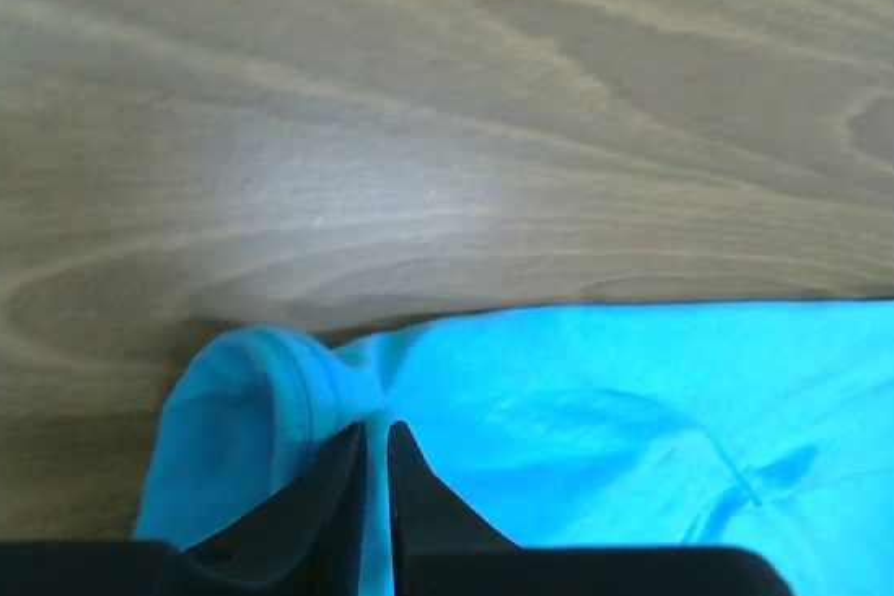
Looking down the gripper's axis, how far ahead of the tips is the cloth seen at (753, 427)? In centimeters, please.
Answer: Approx. 5.9 cm.
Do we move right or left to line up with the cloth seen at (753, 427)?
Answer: Looks like right.
